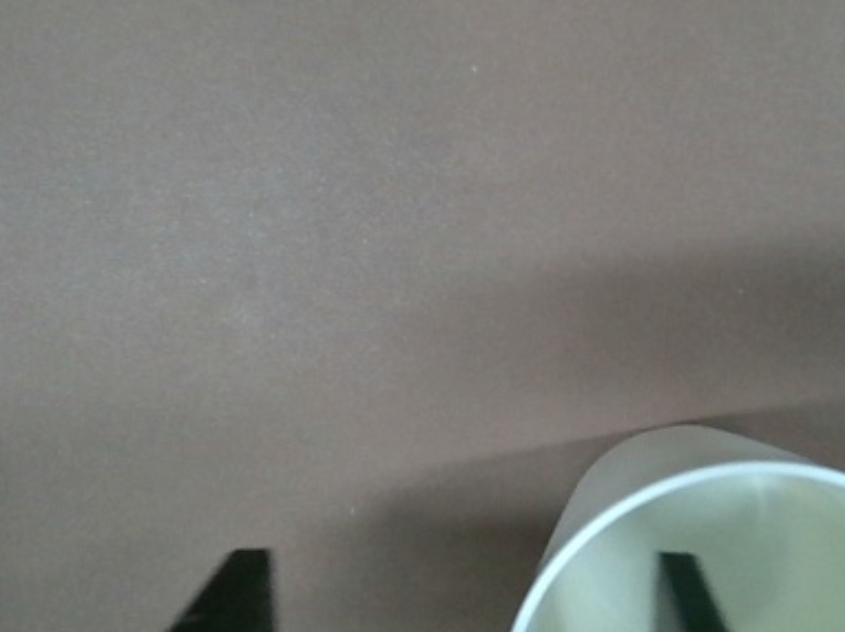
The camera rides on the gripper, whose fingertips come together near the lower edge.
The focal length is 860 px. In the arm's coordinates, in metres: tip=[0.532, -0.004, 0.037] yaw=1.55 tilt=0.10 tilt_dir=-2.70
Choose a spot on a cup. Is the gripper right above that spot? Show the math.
Cup: at (841, 604)
Going straight down, the gripper lands at: (482, 549)
Offset right in the image ≈ 0.081 m
Offset up in the image ≈ -0.008 m
Image right, in the arm's axes = (cos(yaw), sin(yaw)) = (cos(1.55), sin(1.55)) = (0.021, 1.000)
Image up, in the arm's axes = (-sin(yaw), cos(yaw)) = (-1.000, 0.021)
Move = offset right × image right + offset up × image up = 0.081 × (0.021, 1.000) + (-0.008) × (-1.000, 0.021) = (0.010, 0.081) m
Goal = tip + move = (0.532, -0.004) + (0.010, 0.081) = (0.542, 0.077) m
Length of the move = √(0.010² + 0.081²) = 0.082 m
Lined up (within 0.02 m)? 0.082 ≥ 0.02, so no
